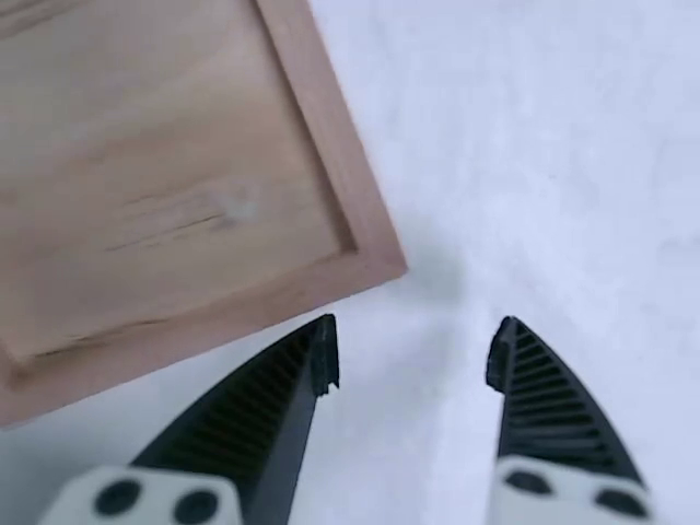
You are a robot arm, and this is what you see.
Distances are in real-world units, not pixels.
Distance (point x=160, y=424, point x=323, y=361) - 6.9 cm
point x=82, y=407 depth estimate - 15.5 cm
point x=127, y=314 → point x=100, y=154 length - 4.5 cm
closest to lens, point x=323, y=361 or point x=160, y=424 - point x=323, y=361
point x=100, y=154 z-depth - 12.8 cm
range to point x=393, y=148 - 13.1 cm
